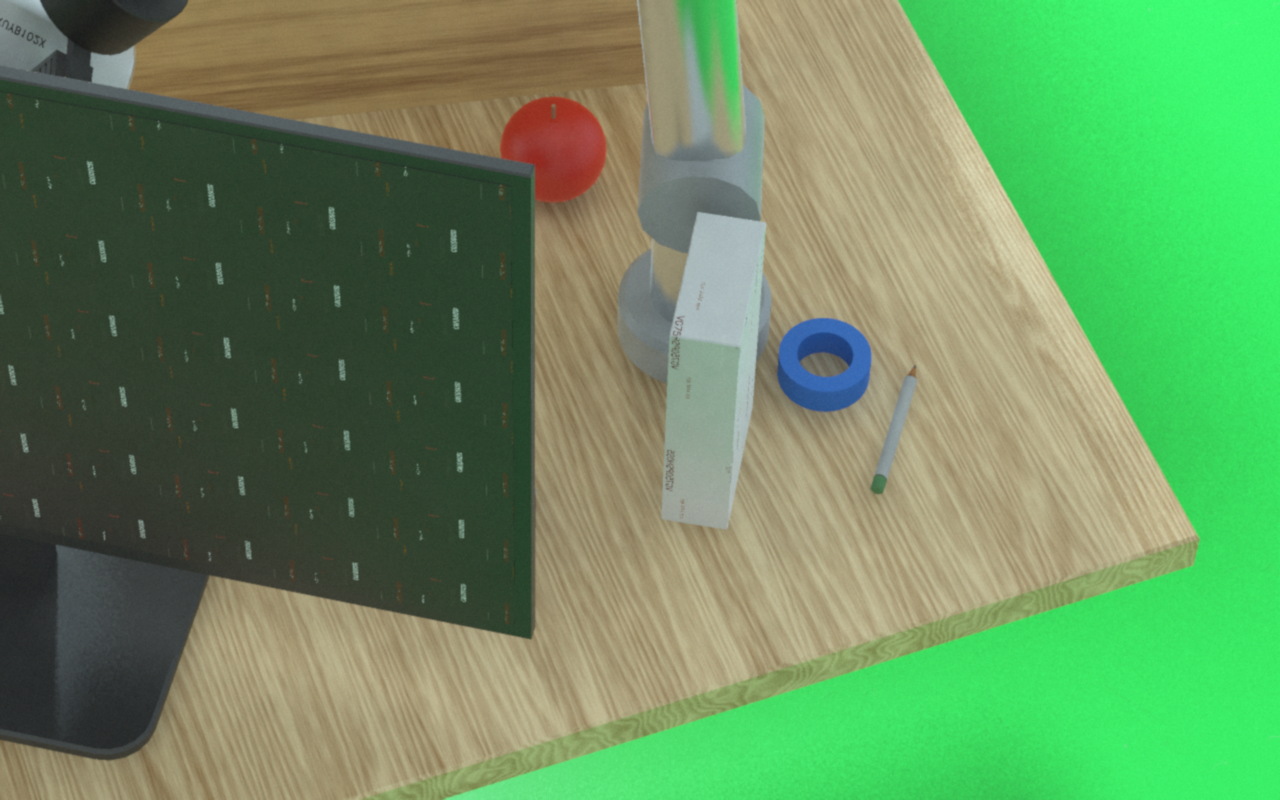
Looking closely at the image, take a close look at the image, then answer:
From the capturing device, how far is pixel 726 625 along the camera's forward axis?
2.12 metres

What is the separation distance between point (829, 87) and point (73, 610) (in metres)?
0.58

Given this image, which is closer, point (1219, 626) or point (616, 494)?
point (616, 494)

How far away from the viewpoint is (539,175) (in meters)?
2.26

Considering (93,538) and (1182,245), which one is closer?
(93,538)

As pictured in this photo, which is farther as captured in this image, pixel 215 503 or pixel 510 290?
pixel 215 503

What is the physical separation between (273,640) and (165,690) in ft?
0.22

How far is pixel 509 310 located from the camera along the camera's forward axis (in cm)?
180.7

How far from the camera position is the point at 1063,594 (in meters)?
2.16

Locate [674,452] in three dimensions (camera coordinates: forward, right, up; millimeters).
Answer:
(2112, 19, -28)

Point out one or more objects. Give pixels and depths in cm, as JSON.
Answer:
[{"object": "pen", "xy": [894, 432], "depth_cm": 219.4}]

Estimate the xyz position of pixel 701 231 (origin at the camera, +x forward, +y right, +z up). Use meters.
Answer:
(2.073, 0.033, 0.090)

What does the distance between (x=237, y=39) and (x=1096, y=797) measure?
3.263 feet

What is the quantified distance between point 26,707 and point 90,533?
4.17 inches

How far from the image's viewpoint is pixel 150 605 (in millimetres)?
2111

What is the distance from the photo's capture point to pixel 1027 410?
221.5cm

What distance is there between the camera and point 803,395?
86.78 inches

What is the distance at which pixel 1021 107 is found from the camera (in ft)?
10.86
